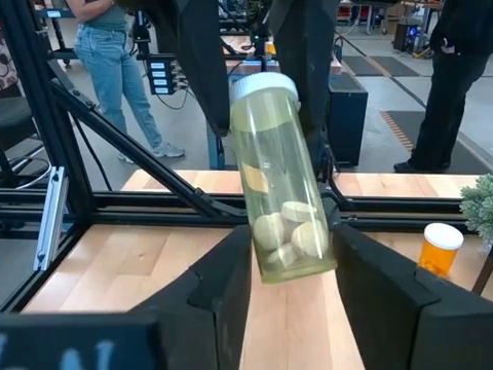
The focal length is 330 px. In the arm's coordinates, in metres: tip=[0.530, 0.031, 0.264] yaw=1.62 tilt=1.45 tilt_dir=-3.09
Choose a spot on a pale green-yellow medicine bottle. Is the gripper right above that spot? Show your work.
Pale green-yellow medicine bottle: at (278, 195)
Going straight down, the gripper lands at: (300, 238)
Offset right in the image ≈ -0.007 m
Offset up in the image ≈ -0.003 m
Image right, in the arm's axes = (cos(yaw), sin(yaw)) = (cos(1.62), sin(1.62)) = (-0.049, 0.999)
Image up, in the arm's axes = (-sin(yaw), cos(yaw)) = (-0.999, -0.049)
Move = offset right * image right + offset up * image up = -0.007 * (-0.049, 0.999) + (-0.003) * (-0.999, -0.049) = (0.003, -0.007) m
Target = tip + move = (0.530, 0.031) + (0.003, -0.007) = (0.533, 0.024) m
Distance to move = sqrt(0.003^2 + (-0.007)^2) = 0.008 m
Lined up (within 0.02 m)? 0.008 < 0.02, so yes
